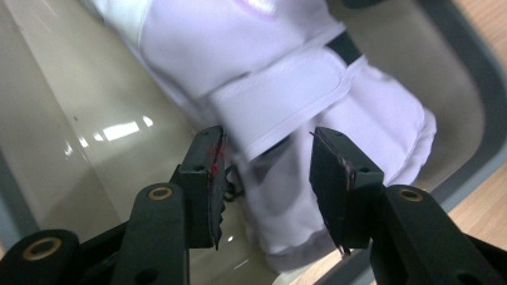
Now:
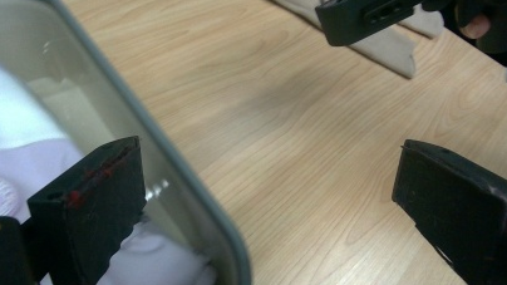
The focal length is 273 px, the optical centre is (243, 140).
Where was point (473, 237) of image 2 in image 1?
on the gripper
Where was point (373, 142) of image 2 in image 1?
out of view
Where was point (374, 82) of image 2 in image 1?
out of view
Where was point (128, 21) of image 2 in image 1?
out of view
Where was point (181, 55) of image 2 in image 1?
out of view
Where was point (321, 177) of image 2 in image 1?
hidden
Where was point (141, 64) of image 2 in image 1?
out of view
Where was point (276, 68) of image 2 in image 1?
out of view
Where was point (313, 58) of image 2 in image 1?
out of view
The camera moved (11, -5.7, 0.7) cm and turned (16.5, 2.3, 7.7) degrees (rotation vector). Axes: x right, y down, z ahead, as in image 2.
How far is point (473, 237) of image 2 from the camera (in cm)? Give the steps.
Match in image 1: it moves with the camera, so can't triangulate
Depth by eye ≈ 6.5 cm
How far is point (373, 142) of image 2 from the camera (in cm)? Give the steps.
Match in image 1: out of view, so can't triangulate
Depth by eye ≈ 29.1 cm
